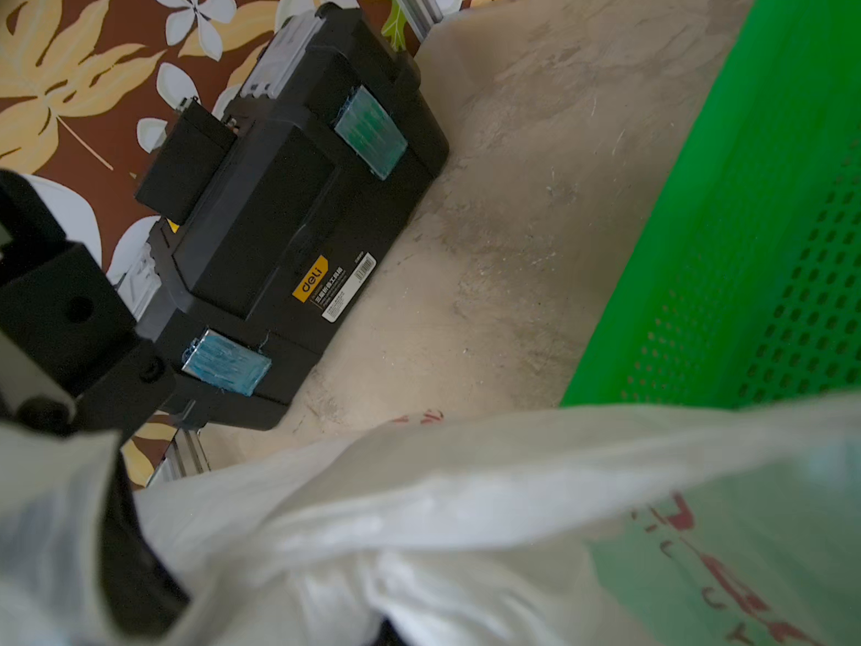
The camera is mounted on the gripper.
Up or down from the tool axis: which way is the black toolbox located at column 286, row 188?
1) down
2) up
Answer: 2) up
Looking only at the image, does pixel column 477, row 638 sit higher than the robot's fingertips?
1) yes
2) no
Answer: 2) no
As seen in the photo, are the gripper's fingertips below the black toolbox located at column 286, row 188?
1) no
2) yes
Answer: 2) yes
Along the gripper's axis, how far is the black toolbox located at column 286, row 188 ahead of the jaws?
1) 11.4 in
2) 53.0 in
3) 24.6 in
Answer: 1) 11.4 in
